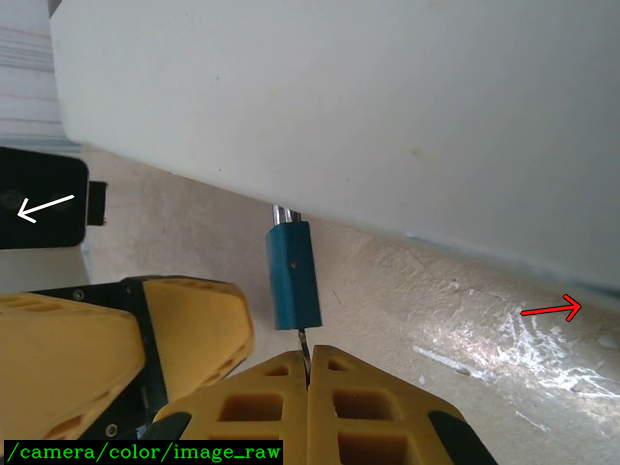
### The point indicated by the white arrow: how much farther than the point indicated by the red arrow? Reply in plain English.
In this image, the point indicated by the white arrow is behind the point indicated by the red arrow by roughly 6.2 cm.

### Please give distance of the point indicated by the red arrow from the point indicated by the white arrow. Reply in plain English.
In the real scene, the point indicated by the red arrow and the point indicated by the white arrow are separated by 19.9 cm, point to point.

